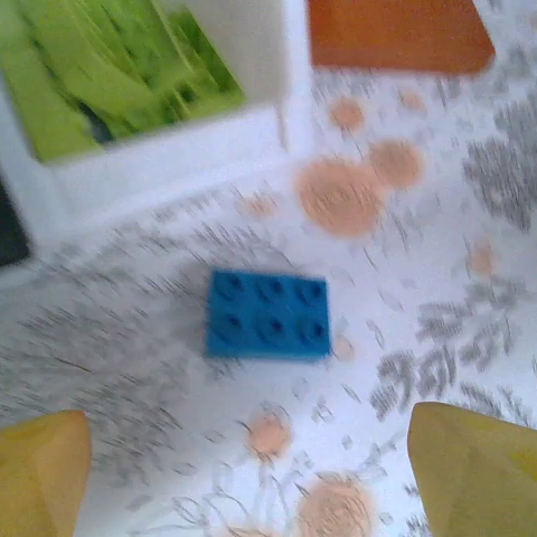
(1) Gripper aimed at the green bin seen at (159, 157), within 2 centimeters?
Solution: Nope
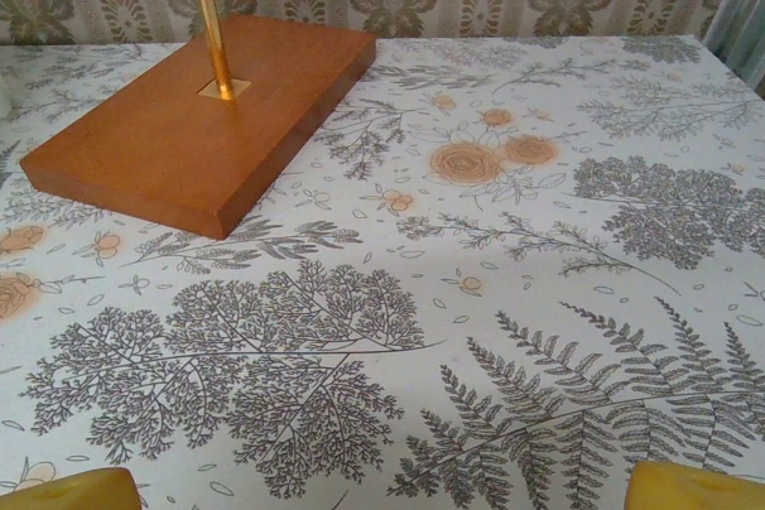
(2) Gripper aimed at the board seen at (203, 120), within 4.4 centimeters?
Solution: Nope
